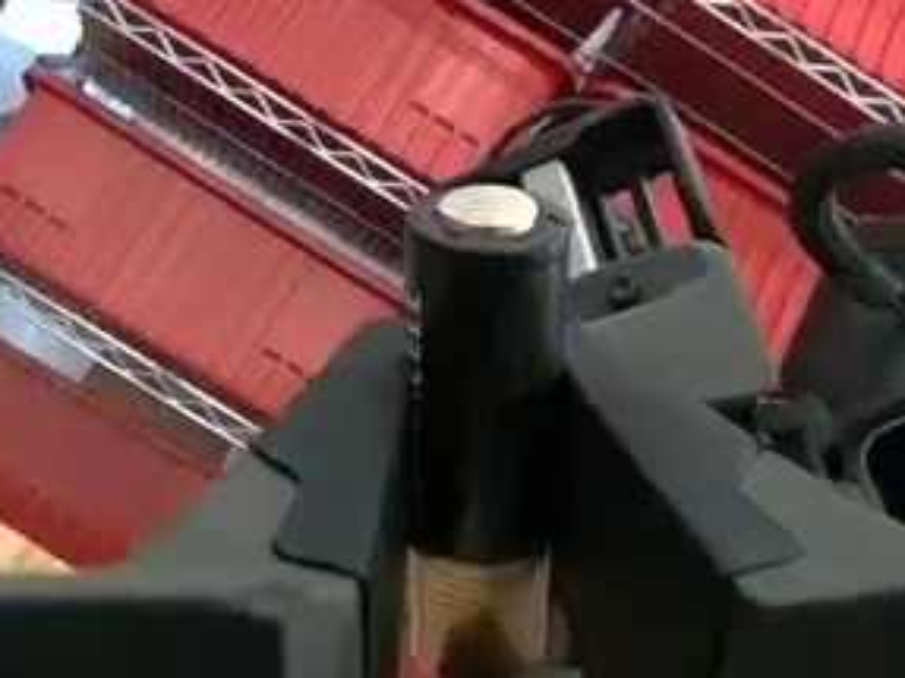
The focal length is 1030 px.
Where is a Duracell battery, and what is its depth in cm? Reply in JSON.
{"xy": [487, 241], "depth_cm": 8.8}
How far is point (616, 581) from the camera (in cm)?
7.7
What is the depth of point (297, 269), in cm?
113.9
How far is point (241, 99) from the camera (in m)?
1.05
